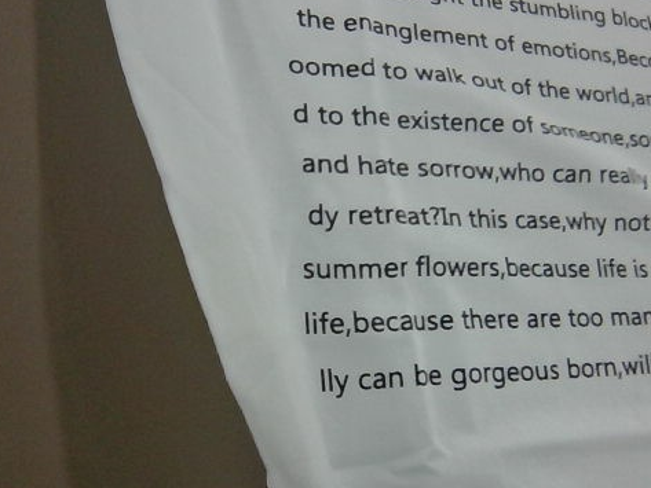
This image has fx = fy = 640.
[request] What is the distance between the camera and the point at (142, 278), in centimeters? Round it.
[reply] Approx. 24 centimeters.
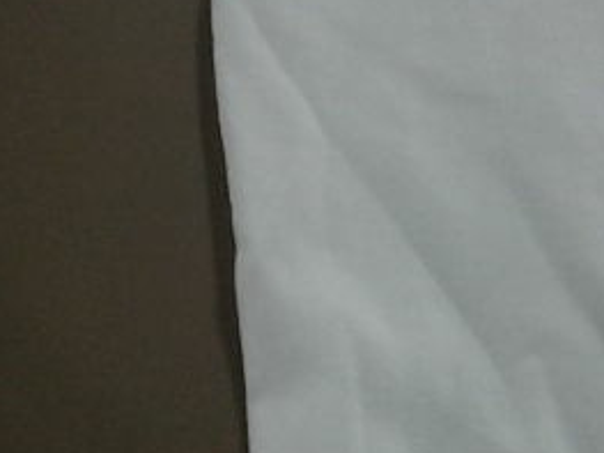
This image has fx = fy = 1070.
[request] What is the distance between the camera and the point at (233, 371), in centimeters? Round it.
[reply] Approx. 17 centimeters.
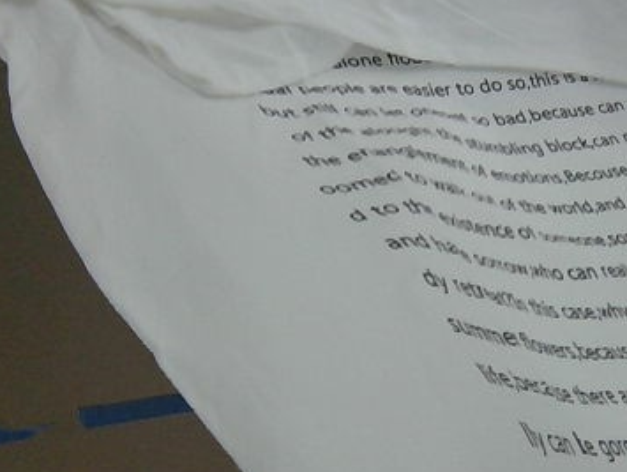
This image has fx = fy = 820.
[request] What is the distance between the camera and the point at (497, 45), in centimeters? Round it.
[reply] Approx. 44 centimeters.
